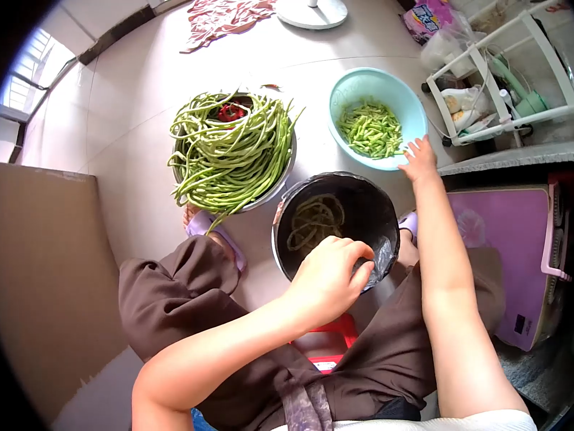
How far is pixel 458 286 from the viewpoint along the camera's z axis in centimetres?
22.1

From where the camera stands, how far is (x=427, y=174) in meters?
0.344

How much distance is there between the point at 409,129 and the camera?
0.635 m

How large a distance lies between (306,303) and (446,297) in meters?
0.191

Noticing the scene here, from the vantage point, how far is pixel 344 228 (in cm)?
63.7

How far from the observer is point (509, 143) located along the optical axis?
0.507 metres

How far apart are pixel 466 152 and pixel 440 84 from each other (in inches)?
15.13

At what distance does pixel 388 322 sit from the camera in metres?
0.405

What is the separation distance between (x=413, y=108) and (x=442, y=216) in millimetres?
500

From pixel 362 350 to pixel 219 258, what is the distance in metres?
0.379

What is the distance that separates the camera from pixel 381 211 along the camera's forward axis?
45.1cm

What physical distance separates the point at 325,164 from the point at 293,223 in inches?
9.01

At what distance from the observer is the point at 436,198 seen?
313mm

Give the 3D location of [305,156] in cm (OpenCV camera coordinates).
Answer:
(5.7, -18.8, 68.9)

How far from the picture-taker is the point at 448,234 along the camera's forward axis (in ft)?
0.891

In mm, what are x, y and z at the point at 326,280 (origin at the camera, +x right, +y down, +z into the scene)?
(39, 66, 213)

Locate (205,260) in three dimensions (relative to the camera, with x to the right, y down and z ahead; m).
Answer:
(-0.159, 0.084, 0.400)
